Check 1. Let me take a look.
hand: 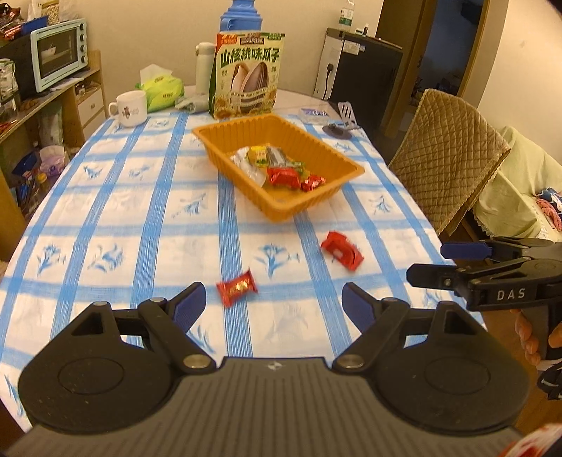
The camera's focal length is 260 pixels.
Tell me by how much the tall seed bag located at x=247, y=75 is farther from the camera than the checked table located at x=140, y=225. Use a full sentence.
The depth gap between the checked table located at x=140, y=225 and the farther tall seed bag located at x=247, y=75 is 0.241 meters.
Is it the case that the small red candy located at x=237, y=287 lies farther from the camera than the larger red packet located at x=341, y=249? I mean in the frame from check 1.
Nope
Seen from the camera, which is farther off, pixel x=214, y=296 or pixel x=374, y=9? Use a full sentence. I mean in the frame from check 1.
When pixel x=214, y=296 and pixel x=374, y=9 are compared by camera distance, the farther is pixel x=374, y=9.
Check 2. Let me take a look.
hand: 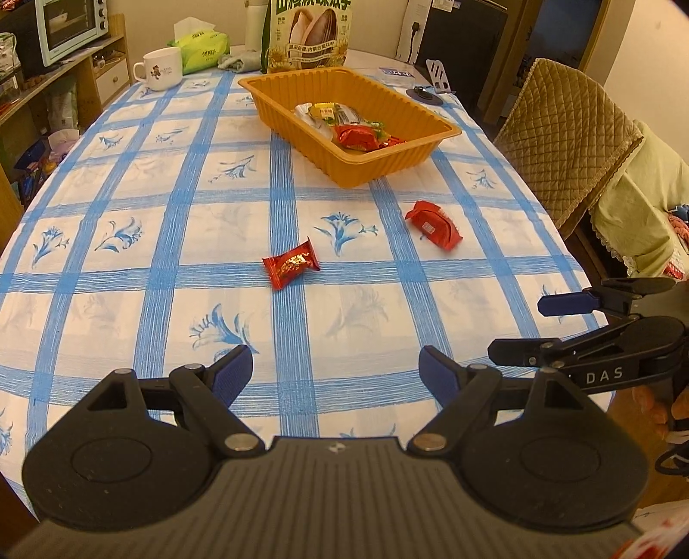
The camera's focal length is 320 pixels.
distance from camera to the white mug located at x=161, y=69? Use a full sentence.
The camera is separated from the white mug located at x=161, y=69 by 0.484 meters.
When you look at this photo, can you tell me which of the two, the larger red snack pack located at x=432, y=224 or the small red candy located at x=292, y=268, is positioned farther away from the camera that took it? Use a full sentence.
Depth comparison of the larger red snack pack located at x=432, y=224 and the small red candy located at x=292, y=268: the farther is the larger red snack pack.
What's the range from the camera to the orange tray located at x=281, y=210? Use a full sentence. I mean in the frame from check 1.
The estimated depth of the orange tray located at x=281, y=210 from the camera is 0.348 meters.
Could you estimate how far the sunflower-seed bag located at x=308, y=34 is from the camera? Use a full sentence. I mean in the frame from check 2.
The sunflower-seed bag located at x=308, y=34 lies at roughly 0.535 meters from the camera.
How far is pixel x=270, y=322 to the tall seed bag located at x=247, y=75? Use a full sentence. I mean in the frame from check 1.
Pixel x=270, y=322 and the tall seed bag located at x=247, y=75 sit about 0.600 meters from each other.
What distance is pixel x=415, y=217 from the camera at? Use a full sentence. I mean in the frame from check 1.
As far as I can tell, pixel x=415, y=217 is 0.486 meters from the camera.
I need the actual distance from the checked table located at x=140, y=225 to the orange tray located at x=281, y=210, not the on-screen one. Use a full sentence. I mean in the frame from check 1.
The checked table located at x=140, y=225 and the orange tray located at x=281, y=210 sit about 0.220 meters from each other.
